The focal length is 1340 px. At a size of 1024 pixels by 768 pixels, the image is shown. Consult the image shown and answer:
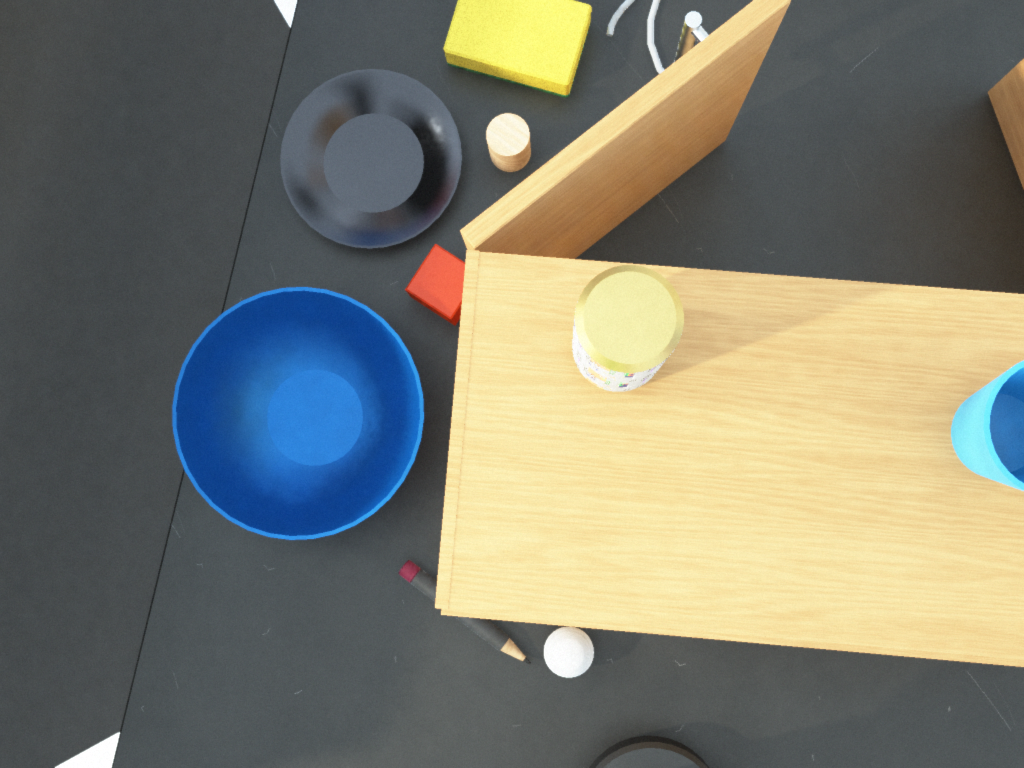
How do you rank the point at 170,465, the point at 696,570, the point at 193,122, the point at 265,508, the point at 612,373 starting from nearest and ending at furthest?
the point at 612,373
the point at 696,570
the point at 265,508
the point at 193,122
the point at 170,465

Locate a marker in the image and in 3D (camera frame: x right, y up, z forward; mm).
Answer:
[473,624], at (-31, -193, 1080)

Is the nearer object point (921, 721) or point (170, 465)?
point (921, 721)

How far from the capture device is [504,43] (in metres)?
1.092

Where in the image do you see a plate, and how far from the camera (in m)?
[371,158], 1.124 m

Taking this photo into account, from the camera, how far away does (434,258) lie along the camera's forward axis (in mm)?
1074

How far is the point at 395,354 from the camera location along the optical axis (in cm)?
106.7

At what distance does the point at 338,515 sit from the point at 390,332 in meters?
0.152

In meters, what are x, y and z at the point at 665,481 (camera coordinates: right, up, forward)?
(0.089, -0.056, 0.775)

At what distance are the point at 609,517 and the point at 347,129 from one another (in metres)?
0.496

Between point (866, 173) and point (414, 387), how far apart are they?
414 millimetres

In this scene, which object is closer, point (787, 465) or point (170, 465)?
point (787, 465)

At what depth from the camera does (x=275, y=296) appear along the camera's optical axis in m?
1.050

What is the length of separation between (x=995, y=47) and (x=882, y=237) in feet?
0.610

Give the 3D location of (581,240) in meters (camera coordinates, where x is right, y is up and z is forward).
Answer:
(0.054, 0.112, 1.050)

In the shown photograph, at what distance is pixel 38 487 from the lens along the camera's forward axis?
1.354m

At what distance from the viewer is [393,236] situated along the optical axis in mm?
1104

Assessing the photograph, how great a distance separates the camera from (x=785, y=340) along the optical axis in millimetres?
779

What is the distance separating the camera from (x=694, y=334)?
2.564ft
